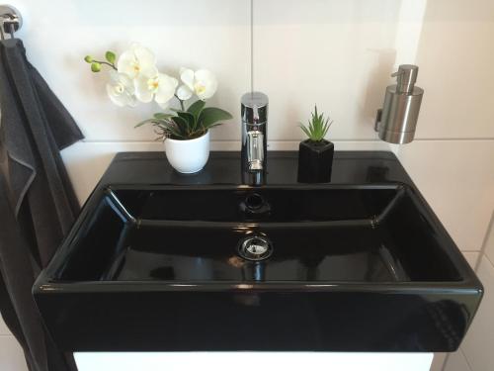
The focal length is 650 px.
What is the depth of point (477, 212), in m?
1.36
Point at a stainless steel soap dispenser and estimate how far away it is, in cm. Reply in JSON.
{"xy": [400, 107], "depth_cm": 116.2}
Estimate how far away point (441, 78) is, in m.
1.23
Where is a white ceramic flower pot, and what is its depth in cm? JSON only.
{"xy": [188, 153], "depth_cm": 119.1}
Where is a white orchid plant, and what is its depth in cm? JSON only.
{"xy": [161, 90], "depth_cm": 115.1}
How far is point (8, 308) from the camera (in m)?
1.34
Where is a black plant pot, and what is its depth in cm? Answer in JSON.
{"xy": [315, 161], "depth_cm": 118.5}
